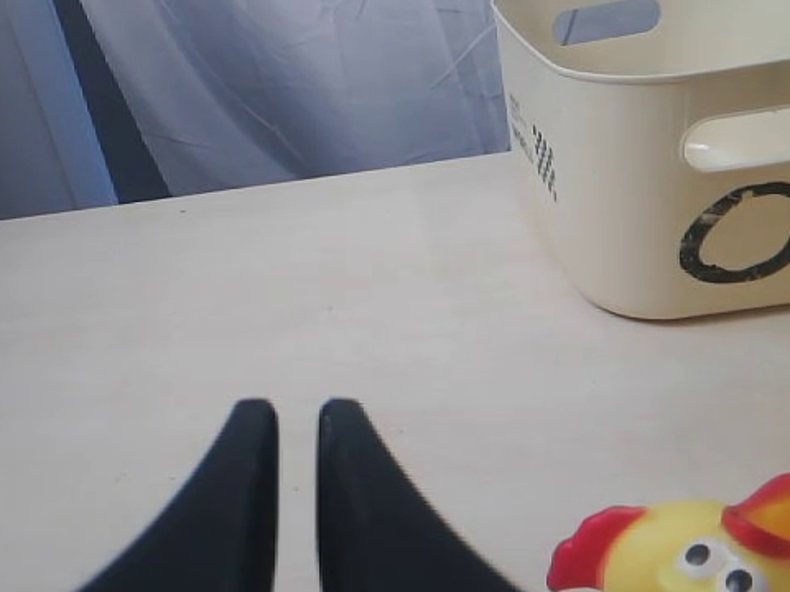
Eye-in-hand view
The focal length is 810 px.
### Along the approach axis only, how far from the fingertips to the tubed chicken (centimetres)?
About 8.2 cm.

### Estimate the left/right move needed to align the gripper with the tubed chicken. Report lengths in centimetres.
Something like 11.6 cm to the right.

